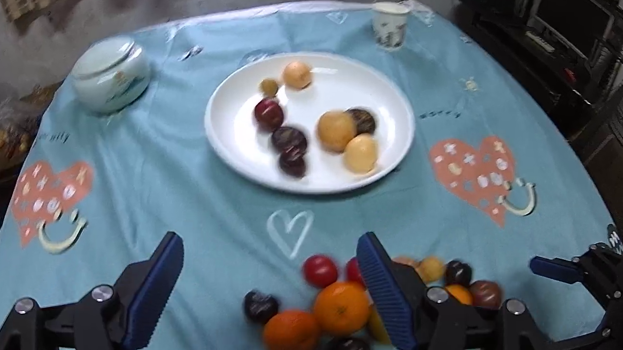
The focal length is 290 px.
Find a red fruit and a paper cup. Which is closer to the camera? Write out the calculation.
Red fruit: pixel (320, 270), depth ≈ 23.1 cm
Paper cup: pixel (389, 15), depth ≈ 43.9 cm
Comparison: 23.1 < 43.9
Closer: red fruit
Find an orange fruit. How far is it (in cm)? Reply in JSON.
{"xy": [341, 306], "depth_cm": 19.9}
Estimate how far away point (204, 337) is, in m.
0.211
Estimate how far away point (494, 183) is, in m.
0.295
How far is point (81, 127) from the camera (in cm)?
38.9
